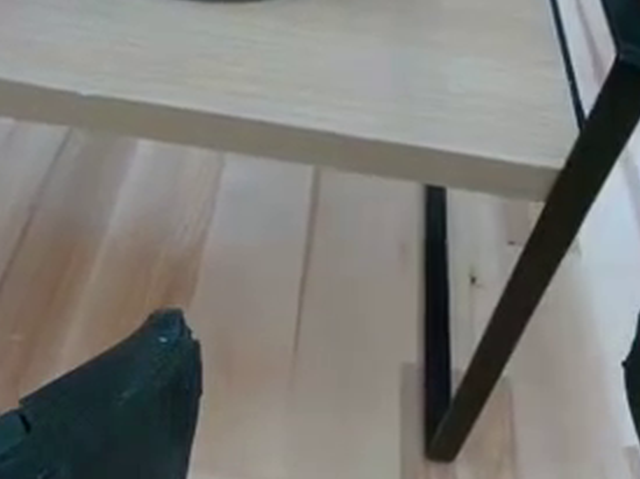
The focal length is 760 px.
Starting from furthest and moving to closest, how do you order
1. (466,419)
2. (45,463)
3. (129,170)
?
(129,170) > (466,419) > (45,463)

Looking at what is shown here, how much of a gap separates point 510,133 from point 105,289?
0.720ft

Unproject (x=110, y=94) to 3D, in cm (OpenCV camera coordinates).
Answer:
(-5.2, -3.6, 18.8)

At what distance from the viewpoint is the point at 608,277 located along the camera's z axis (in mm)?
388

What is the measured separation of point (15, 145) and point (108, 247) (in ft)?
0.290

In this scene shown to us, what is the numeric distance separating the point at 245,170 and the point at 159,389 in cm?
33.3

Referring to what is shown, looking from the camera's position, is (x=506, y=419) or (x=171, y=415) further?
(x=506, y=419)

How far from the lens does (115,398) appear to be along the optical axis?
0.255 ft

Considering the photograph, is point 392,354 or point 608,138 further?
point 392,354

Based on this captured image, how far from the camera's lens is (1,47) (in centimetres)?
19.5

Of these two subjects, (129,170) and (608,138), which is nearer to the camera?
(608,138)

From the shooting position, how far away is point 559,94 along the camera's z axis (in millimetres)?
211

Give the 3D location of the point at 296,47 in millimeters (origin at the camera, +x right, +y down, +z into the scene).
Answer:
(-6, -54, 212)

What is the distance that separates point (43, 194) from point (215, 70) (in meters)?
0.215

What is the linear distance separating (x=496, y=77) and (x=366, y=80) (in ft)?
0.127

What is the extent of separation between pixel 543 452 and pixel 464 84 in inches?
7.18

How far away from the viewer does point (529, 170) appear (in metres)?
0.188

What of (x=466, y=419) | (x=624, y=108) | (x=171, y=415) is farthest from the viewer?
(x=466, y=419)

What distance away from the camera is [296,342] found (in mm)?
343

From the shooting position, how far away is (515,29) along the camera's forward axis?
0.233 meters

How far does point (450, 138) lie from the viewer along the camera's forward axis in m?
0.192

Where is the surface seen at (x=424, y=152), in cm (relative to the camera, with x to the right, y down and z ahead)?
(2.6, -2.2, 18.9)

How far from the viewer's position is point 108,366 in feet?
0.284
